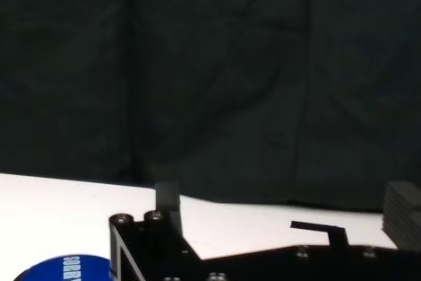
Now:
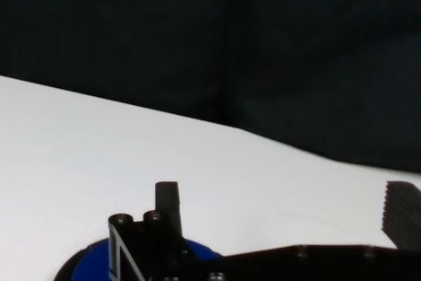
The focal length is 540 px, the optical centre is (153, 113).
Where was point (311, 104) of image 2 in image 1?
[193, 163]
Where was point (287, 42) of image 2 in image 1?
[170, 121]
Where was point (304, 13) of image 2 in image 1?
[177, 100]
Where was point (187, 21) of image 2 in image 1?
[100, 112]
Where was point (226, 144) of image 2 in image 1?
[134, 198]
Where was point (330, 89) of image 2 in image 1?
[203, 151]
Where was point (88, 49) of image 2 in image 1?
[29, 141]
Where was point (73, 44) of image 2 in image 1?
[17, 138]
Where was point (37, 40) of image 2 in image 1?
out of view
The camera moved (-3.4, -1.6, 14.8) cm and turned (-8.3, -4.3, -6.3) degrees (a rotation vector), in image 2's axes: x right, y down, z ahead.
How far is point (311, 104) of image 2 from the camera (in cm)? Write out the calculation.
In image 1: (193, 163)
Lens distortion: small
Without the rotation = (193, 163) rotated by (8.3, 4.3, 6.3) degrees = (232, 91)
Parallax in x = 232 - 311 = -79 px
Pixels from centre = 232 - 153 = 79 px
Depth = (focal length * move right - pixels from centre * move ahead) / parallax = (540 * (-3.4) - 79 * 14.8) / (-79) = (-1836 - 1169.2) / (-79) = -3005.2 / (-79) = 38.0 cm
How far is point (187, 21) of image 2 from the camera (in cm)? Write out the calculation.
In image 1: (100, 112)
Lens distortion: small
Without the rotation = (100, 112) rotated by (8.3, 4.3, 6.3) degrees = (145, 30)
Parallax in x = 145 - 187 = -42 px
Pixels from centre = 145 - 153 = -8 px
Depth = (focal length * move right - pixels from centre * move ahead) / parallax = (540 * (-3.4) - (-8) * 14.8) / (-42) = (-1836 - (-118.4)) / (-42) = -1717.6 / (-42) = 40.9 cm
